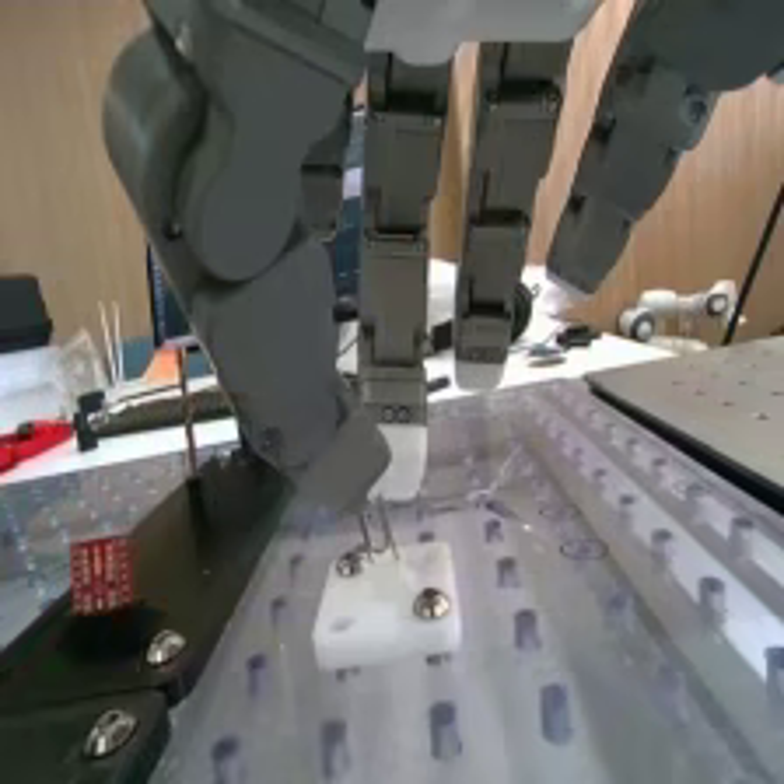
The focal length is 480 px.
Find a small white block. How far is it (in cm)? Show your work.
Location: (369, 617)
Edges: (316, 616), (455, 595)
Apparent size = √((455 - 316)² + (616 - 595)²) = 141 px
True size ≈ 3.9 cm
Distance = focal length · true size / apparent size = 480 · 3.9 / 141 = 13.3 cm
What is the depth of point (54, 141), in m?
2.60
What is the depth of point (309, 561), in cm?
18.1
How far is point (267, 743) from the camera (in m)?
0.11
